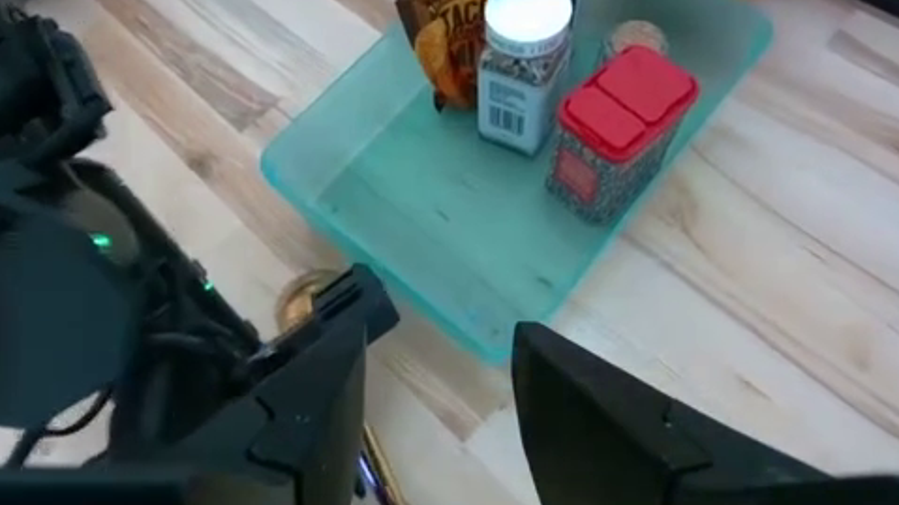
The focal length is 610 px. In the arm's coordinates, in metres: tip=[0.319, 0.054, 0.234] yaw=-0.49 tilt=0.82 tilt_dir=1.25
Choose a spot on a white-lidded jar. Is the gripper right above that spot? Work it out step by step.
White-lidded jar: at (530, 6)
Going straight down, the gripper lands at: (486, 473)
Gap right in the image ≈ 0.040 m
Gap up in the image ≈ 0.216 m
Image right, in the arm's axes = (cos(yaw), sin(yaw)) = (cos(-0.49), sin(-0.49)) = (0.882, -0.471)
Image up, in the arm's axes = (-sin(yaw), cos(yaw)) = (0.471, 0.882)
Move = gap right × image right + gap up × image up = 0.040 × (0.882, -0.471) + 0.216 × (0.471, 0.882) = (0.137, 0.172) m
New position = tip + move = (0.319, 0.054) + (0.137, 0.172) = (0.456, 0.226) m
Distance to move = √(0.137² + 0.172²) = 0.220 m
Lined up (within 0.02 m)? 0.220 ≥ 0.02, so no
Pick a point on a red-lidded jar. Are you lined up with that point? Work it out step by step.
Red-lidded jar: at (622, 109)
Going straight down, the gripper lands at: (486, 473)
Gap right in the image ≈ 0.082 m
Gap up in the image ≈ 0.166 m
Image right, in the arm's axes = (cos(yaw), sin(yaw)) = (cos(-0.49), sin(-0.49)) = (0.882, -0.471)
Image up, in the arm's axes = (-sin(yaw), cos(yaw)) = (0.471, 0.882)
Move = gap right × image right + gap up × image up = 0.082 × (0.882, -0.471) + 0.166 × (0.471, 0.882) = (0.151, 0.108) m
New position = tip + move = (0.319, 0.054) + (0.151, 0.108) = (0.470, 0.162) m
Distance to move = √(0.151² + 0.108²) = 0.186 m
Lined up (within 0.02 m)? 0.186 ≥ 0.02, so no
